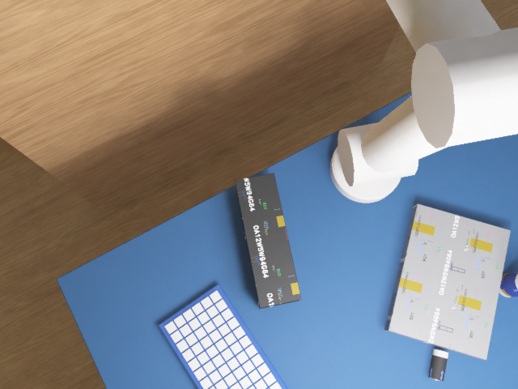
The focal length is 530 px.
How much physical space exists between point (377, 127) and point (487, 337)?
43.9cm

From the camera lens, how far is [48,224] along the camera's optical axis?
6.047ft

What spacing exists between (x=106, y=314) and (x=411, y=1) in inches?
28.77

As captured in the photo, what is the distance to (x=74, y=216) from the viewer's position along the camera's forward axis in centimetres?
185.1

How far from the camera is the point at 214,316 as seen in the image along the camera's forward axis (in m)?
0.951

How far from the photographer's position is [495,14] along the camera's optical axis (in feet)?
6.734

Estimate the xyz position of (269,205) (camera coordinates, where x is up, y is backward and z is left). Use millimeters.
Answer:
(-19, -939, -18)

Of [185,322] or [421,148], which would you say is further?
[185,322]

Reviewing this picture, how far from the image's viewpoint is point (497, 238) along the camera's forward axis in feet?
3.187

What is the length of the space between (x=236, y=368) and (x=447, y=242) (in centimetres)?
44.0

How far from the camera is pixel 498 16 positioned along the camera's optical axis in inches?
80.71

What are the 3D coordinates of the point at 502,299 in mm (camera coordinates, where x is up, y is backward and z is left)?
(-193, -977, -447)

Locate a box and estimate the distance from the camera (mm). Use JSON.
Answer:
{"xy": [267, 241], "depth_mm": 924}

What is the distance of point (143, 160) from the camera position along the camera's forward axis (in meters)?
1.680

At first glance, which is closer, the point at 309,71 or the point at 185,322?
the point at 185,322

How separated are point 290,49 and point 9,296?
4.019 ft

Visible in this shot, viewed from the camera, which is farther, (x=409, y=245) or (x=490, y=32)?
(x=409, y=245)

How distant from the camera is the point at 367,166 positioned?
0.879 meters
